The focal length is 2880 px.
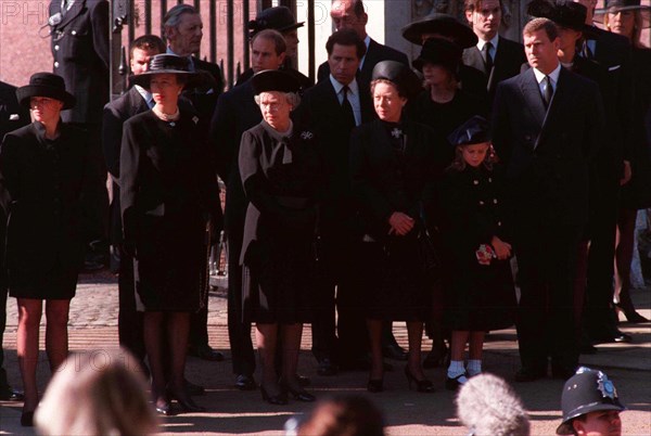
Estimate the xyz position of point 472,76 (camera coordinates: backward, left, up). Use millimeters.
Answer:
(-18469, -944, 909)

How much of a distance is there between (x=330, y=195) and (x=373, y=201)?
1.18 metres

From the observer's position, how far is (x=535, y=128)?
56.2 feet

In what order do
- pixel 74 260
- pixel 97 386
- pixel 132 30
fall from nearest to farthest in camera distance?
pixel 97 386 < pixel 74 260 < pixel 132 30

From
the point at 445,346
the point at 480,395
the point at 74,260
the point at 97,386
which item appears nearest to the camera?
the point at 97,386

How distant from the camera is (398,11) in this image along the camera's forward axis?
21.8 meters

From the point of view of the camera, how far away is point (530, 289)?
17453 mm

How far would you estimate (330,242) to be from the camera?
17.9 m

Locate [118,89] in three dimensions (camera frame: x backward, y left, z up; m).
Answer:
(-22.45, 1.61, 1.00)

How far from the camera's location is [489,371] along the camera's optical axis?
17.9 metres

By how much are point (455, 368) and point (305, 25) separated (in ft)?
20.1

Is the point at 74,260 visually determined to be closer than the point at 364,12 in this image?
Yes

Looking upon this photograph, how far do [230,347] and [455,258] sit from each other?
1.76 meters

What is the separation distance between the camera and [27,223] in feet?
49.4

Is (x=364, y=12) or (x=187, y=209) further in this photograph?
(x=364, y=12)

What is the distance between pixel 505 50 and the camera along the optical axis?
18.9 meters

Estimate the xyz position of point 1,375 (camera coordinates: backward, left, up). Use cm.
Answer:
(-1591, 179, -87)

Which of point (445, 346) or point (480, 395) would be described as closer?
point (480, 395)

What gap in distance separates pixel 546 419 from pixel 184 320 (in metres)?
2.14

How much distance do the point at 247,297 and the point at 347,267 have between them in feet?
5.43

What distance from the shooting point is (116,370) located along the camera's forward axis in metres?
6.02

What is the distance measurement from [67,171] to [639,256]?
35.7 feet

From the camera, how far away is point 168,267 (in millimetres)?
15562
